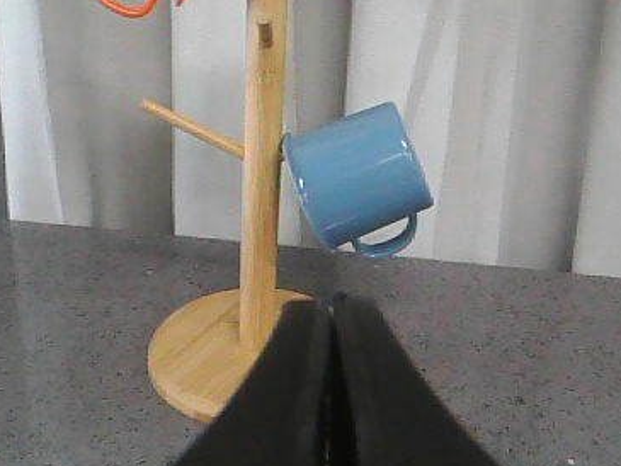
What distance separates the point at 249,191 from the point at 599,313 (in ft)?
0.92

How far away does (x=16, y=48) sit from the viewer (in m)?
0.62

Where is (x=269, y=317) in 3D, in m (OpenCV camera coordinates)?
(-0.025, 0.051, 0.523)

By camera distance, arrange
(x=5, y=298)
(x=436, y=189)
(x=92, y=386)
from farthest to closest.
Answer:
(x=436, y=189)
(x=5, y=298)
(x=92, y=386)

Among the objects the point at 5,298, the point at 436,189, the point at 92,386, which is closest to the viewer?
the point at 92,386

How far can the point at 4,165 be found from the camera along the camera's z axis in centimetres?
70.2

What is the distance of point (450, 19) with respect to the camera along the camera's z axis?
56.8 cm

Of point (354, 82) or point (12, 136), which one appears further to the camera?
point (12, 136)

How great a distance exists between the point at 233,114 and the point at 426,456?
1.894 ft

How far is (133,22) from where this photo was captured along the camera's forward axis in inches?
25.03

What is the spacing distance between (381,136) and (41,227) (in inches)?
13.73

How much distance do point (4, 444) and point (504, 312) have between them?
0.33 meters

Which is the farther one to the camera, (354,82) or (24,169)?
(24,169)

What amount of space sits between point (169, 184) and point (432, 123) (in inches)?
8.98

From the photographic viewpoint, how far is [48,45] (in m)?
0.62

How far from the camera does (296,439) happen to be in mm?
86

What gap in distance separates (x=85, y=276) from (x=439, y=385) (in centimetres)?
26.9

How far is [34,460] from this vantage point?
456 millimetres

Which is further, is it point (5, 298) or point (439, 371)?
point (5, 298)

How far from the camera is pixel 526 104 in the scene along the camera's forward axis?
606mm

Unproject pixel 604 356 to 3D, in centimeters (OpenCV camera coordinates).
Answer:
(19.3, 8.0, 55.8)

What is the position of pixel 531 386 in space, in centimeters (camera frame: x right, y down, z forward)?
(13.6, 9.4, 52.6)

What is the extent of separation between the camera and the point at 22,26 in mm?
611
